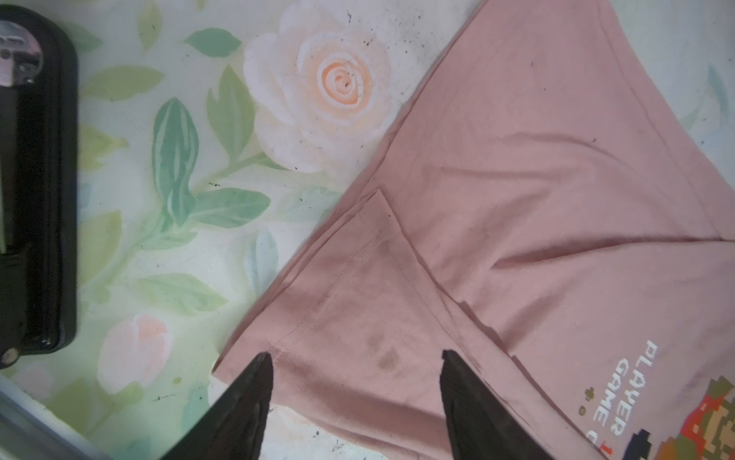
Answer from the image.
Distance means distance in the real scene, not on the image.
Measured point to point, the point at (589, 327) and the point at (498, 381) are 90 mm apart.
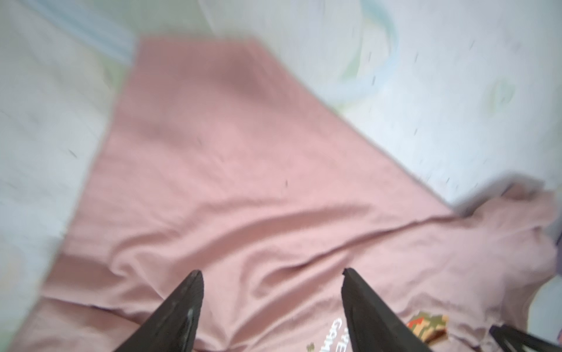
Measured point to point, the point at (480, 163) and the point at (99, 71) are 387 mm apart.
